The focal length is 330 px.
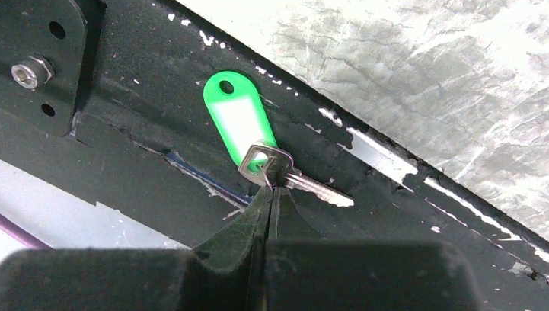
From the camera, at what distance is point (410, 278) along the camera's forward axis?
31mm

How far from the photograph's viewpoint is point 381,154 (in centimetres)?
13.2

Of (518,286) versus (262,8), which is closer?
(262,8)

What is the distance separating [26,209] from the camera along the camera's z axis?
0.677 feet

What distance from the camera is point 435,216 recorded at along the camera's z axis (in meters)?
0.144

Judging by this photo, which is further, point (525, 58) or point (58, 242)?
point (58, 242)

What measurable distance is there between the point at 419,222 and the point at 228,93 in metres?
0.102

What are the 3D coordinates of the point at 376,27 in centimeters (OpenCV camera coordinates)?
(3.3, -4.1, 10.5)

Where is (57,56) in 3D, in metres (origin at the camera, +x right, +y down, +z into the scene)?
(-0.082, -0.037, 0.126)

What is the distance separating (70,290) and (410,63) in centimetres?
11.0

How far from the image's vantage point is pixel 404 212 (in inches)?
5.75

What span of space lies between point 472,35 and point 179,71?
103 millimetres

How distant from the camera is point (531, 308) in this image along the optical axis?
0.165 m

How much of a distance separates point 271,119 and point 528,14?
9.0 cm

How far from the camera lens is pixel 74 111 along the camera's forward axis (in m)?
0.143

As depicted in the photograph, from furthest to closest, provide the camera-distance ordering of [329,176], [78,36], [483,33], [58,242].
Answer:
[58,242] > [329,176] > [78,36] > [483,33]

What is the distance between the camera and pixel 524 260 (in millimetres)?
147

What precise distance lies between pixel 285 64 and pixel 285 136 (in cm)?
3.0

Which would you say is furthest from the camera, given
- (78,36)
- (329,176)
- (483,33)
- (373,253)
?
(329,176)

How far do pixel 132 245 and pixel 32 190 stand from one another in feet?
0.207

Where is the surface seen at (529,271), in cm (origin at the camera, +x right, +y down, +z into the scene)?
(12.1, 5.5, 15.1)

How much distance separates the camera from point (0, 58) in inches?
5.23

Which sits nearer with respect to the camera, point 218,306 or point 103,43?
point 218,306
